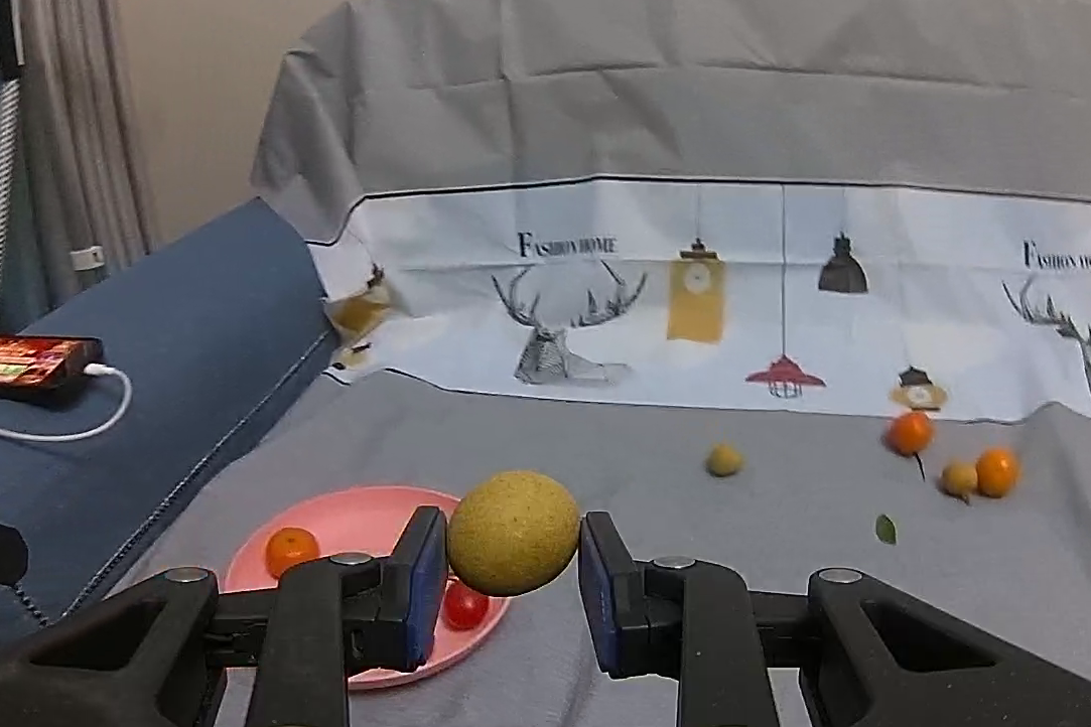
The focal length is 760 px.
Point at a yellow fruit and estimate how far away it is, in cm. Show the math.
Position in the image: (513, 529)
Edge pixels: (513, 471), (513, 595)
Size in the image = 595 - 471 = 124 px
Physical size ~ 2.3 cm
Depth = focal length * physical size / size in the image = 760 * 2.3 / 124 = 14.1 cm
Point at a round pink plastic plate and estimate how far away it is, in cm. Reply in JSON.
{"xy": [368, 520], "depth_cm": 56.4}
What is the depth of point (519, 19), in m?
0.816
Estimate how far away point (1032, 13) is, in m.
0.684
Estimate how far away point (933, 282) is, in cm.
75.8
